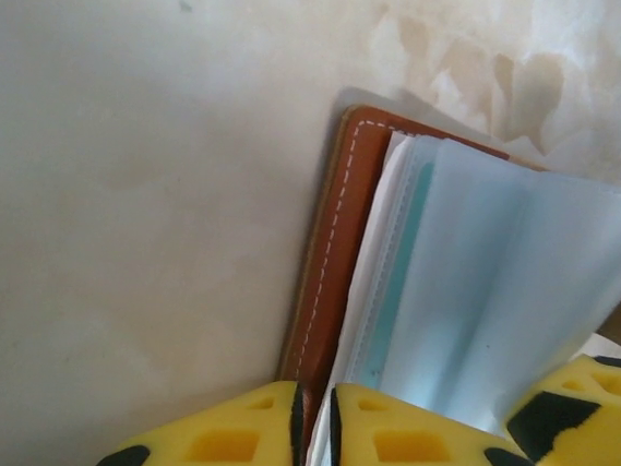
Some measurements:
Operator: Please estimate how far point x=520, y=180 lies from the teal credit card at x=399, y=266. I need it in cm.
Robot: 4.1 cm
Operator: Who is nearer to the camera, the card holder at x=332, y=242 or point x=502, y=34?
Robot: The card holder at x=332, y=242
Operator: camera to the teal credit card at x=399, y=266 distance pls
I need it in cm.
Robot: 9.5 cm
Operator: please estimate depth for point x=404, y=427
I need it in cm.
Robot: 6.9 cm
